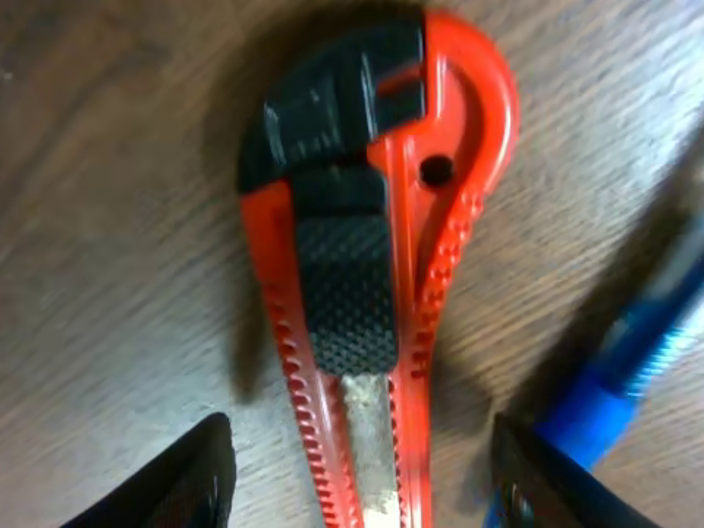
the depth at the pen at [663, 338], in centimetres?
7.9 cm
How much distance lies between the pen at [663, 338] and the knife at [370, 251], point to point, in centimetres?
5.4 cm
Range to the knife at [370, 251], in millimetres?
64 mm
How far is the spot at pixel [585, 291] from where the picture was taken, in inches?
3.2 in
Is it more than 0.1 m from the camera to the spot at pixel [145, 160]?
No
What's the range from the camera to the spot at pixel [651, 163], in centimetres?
6.9 cm
